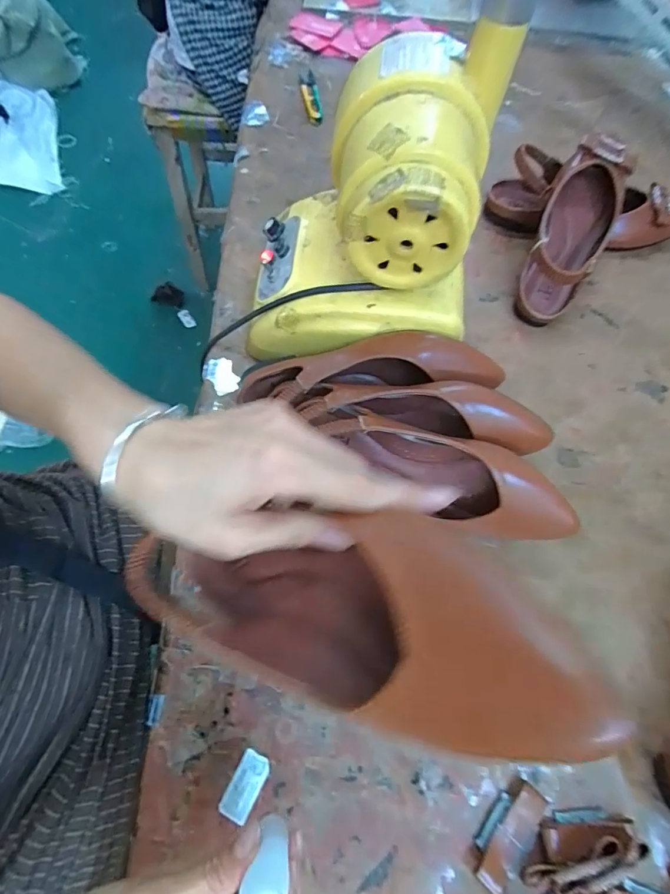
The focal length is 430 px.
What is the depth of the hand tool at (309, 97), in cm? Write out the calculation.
Edge pixels: (307, 70), (318, 125)
Actual size across the line of sight ≈ 7.9 cm
Size in pixels = sqrt((318 - 307)^2 + (125 - 70)^2) = 56 px
Depth = focal length * actual size / size in pixels = 430 * 7.9 / 56 = 60.7 cm
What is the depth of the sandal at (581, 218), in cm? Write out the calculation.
Edge pixels: (608, 136), (541, 326)
Actual size across the line of sight ≈ 21.5 cm
Size in pixels = sqrt((608 - 541)^2 + (326 - 136)^2) = 201 px
Depth = focal length * actual size / size in pixels = 430 * 21.5 / 201 = 46.0 cm
